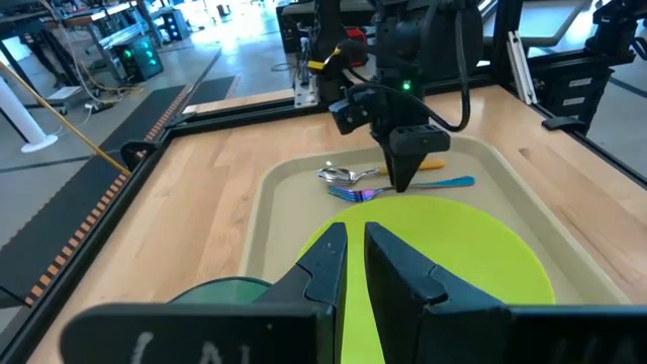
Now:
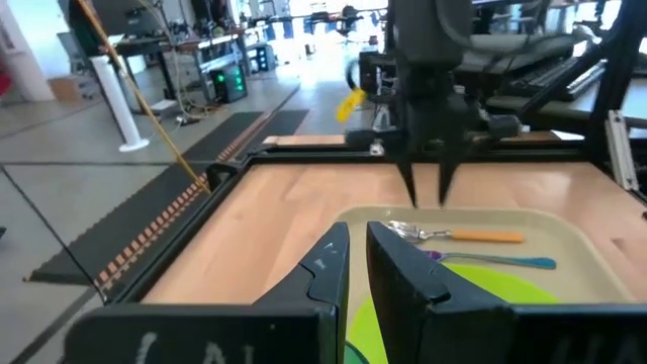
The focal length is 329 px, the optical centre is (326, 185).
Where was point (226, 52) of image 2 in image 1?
[128, 22]
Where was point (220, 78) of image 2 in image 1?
[128, 53]
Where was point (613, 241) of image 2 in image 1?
[520, 151]
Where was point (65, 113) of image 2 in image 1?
out of view
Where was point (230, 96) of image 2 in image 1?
[144, 73]
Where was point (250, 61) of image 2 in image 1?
[158, 30]
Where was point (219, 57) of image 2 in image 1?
[121, 29]
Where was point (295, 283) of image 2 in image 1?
on the gripper
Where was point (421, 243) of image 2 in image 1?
[352, 184]
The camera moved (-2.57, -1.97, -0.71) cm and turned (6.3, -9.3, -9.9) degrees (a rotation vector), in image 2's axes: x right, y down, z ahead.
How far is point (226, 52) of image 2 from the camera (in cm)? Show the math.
Match in image 1: (128, 22)
Lens distortion: small
Without the rotation = (128, 22) rotated by (-6.3, 9.3, 9.9) degrees = (226, 51)
Disparity in y = 51 − 52 = -1 px, too small to triangulate
Estimated depth ≈ 503.0 cm
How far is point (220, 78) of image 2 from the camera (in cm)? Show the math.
Match in image 1: (128, 53)
Lens distortion: small
Without the rotation = (128, 53) rotated by (-6.3, 9.3, 9.9) degrees = (220, 77)
Disparity in y = 77 − 78 = -1 px, too small to triangulate
Estimated depth ≈ 457.9 cm
